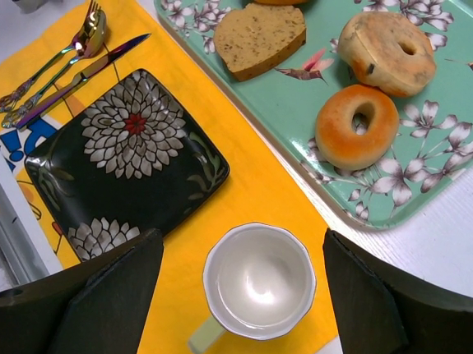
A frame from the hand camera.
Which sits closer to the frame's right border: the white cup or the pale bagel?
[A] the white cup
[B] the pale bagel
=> B
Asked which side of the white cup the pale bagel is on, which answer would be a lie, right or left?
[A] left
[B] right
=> A
